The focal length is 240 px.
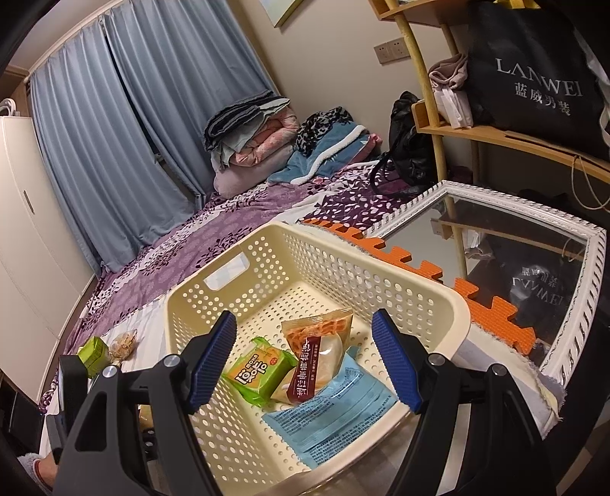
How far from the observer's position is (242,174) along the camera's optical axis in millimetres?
1309

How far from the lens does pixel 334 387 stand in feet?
0.56

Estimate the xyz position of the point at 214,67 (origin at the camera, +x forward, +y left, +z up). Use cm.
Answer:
(123.9, 66.6, 135.6)

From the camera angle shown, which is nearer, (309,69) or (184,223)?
(309,69)

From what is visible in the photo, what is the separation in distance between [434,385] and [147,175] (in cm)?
173.0

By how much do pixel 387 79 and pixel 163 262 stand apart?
133.4cm

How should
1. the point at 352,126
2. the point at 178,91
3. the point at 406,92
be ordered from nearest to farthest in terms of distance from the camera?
the point at 406,92 → the point at 352,126 → the point at 178,91

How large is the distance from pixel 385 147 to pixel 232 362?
1109 mm

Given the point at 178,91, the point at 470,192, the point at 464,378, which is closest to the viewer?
the point at 464,378

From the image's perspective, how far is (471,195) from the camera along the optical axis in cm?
38.1

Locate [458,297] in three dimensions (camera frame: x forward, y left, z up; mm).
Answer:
(115, -91, -27)

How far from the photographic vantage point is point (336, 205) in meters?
0.78

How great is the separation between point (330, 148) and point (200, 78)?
3.966 feet

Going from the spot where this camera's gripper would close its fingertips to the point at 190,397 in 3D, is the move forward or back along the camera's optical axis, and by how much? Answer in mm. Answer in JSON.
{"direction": "back", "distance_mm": 71}

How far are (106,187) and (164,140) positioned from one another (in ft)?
1.75

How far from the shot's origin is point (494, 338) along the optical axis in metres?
0.16

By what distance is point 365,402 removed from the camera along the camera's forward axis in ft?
0.47

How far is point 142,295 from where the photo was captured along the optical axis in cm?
82.4

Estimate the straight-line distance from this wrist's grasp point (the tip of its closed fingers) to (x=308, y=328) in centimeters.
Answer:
11.0

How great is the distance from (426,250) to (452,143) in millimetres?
614

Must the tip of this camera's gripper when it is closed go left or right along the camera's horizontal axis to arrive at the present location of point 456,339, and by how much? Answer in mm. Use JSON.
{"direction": "right", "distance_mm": 77}

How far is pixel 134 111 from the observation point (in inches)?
41.56

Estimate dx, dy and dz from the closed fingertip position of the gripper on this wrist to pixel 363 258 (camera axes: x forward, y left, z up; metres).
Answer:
(0.055, -0.046, 0.031)

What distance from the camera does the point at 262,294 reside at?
1.136ft

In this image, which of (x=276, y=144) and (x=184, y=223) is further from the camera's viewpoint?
(x=184, y=223)

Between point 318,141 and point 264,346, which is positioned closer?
point 264,346

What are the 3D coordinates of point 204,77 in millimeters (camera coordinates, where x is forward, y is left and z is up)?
(1264, 735, 1285)
